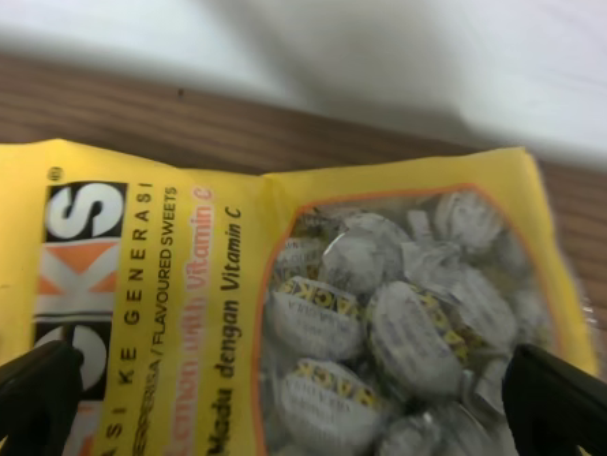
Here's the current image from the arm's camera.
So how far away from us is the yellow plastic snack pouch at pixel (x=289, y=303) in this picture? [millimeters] 107
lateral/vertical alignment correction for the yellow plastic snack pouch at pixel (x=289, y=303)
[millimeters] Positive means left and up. -1, 5
